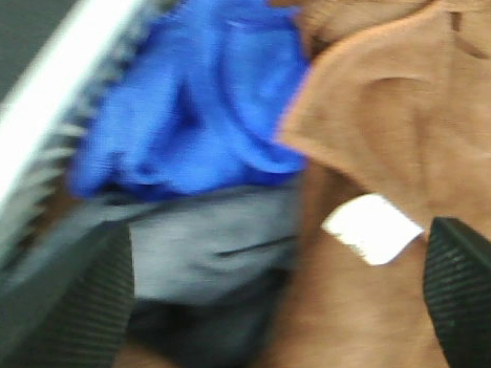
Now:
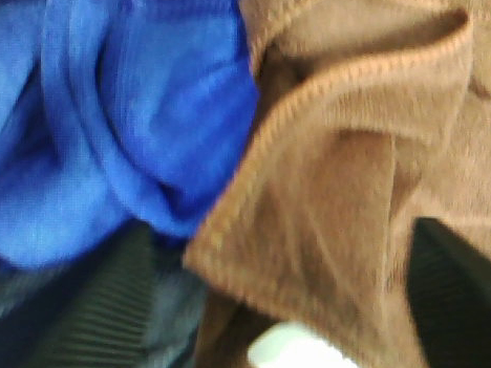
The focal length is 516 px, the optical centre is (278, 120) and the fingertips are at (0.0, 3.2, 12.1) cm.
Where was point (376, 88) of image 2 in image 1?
[384, 48]
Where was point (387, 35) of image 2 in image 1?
[387, 18]
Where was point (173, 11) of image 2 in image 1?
[254, 27]
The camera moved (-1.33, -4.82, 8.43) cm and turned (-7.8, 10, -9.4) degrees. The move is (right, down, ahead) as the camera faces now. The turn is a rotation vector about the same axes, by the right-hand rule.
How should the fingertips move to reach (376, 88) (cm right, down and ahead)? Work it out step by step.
Same point in image 1: (384, 48)
Lens distortion: small
With the camera's turn undone = (384, 48) rotated by (7.8, -10, 9.4) degrees = (310, -12)
Shift in y = -12 - 88 = -100 px
Pixels from centre = -12 - 120 = -132 px
Depth = (focal length · move down - pixels from centre · move ahead) / shift = (516 · (-4.82) - (-132) · 8.43) / (-100) = (-2487.12 - (-1112.76)) / (-100) = -1374.36 / (-100) = 13.7 cm
Right of the camera = (x - centre x) · depth / focal length = (376 - 278) · 13.7 / 516 = 2.6 cm
Down from the camera = (y - centre y) · depth / focal length = (88 - 120) · 13.7 / 516 = -0.8 cm
From the fingertips = (right, down, depth) - fingertips = (2.6, -0.8, 13.7) - (0.0, 3.2, 12.1) = (2.6, -4.0, 1.6) cm
Is that point where the fingertips would close? no
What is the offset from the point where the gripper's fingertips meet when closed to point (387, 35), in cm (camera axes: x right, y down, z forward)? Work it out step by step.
Same point in image 1: (387, 18)
Lens distortion: small
With the camera's turn undone = (387, 18) rotated by (7.8, -10, 9.4) degrees = (319, -42)
Shift in y = -42 - 35 = -77 px
Pixels from centre = -42 - 120 = -162 px
Depth = (focal length · move down - pixels from centre · move ahead) / shift = (516 · (-4.82) - (-162) · 8.43) / (-77) = (-2487.12 - (-1365.66)) / (-77) = -1121.46 / (-77) = 14.6 cm
Right of the camera = (x - centre x) · depth / focal length = (387 - 278) · 14.6 / 516 = 3.1 cm
Down from the camera = (y - centre y) · depth / focal length = (35 - 120) · 14.6 / 516 = -2.4 cm
From the fingertips = (right, down, depth) - fingertips = (3.1, -2.4, 14.6) - (0.0, 3.2, 12.1) = (3.1, -5.6, 2.5) cm
Is that point where the fingertips would close? no
